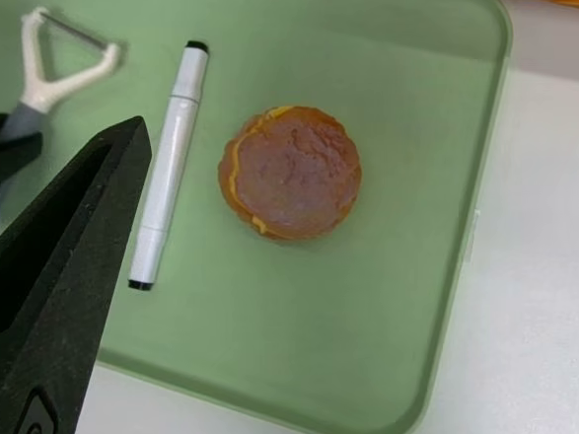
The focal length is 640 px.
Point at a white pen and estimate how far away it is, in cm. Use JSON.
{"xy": [185, 96], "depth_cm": 39.1}
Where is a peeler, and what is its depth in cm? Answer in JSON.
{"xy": [44, 91], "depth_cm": 41.7}
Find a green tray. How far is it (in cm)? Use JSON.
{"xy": [290, 330], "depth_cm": 36.6}
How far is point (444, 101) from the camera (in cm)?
37.8
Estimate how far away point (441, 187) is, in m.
0.368
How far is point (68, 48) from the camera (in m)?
0.427
